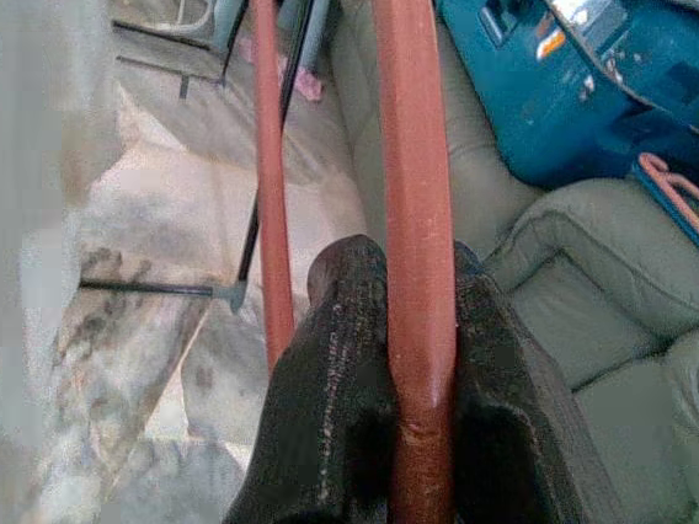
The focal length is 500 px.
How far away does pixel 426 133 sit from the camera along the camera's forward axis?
0.066 metres

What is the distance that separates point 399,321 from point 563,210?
58.1 centimetres

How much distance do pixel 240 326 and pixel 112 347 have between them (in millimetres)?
205

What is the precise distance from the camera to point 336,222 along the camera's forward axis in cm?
113.6

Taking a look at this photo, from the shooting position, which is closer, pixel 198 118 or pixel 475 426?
pixel 475 426

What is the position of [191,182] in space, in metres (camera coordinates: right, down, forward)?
(-0.328, -0.165, 1.037)

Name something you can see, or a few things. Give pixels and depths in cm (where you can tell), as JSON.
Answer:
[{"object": "blue case", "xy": [553, 78], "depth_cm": 64.4}, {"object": "coral-red hanger", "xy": [411, 138]}]

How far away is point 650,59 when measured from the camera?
0.548 m

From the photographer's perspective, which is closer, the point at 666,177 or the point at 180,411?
the point at 666,177

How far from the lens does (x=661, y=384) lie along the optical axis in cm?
49.1

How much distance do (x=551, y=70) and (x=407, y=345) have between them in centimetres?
69.2

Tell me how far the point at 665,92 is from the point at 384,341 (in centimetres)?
65.1

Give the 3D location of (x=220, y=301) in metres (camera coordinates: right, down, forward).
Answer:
(-0.230, 0.071, 0.904)

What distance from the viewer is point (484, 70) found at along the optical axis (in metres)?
0.798

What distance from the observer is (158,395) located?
2.541ft

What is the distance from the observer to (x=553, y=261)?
622 millimetres

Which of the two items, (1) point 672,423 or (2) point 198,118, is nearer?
(1) point 672,423

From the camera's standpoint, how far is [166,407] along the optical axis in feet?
2.521
